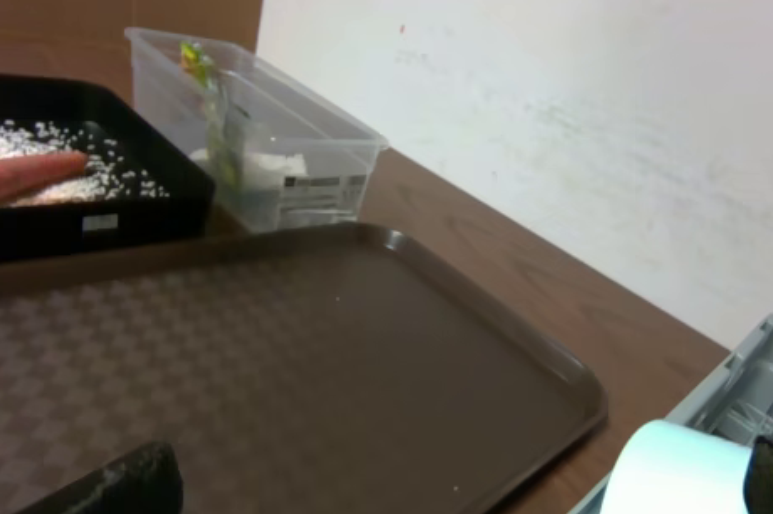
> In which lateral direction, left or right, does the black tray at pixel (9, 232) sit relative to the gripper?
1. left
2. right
1
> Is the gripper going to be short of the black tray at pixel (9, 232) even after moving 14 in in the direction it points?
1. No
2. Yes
1
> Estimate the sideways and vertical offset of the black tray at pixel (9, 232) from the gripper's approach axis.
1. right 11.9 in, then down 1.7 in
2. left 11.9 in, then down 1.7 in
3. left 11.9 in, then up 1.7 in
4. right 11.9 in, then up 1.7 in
2
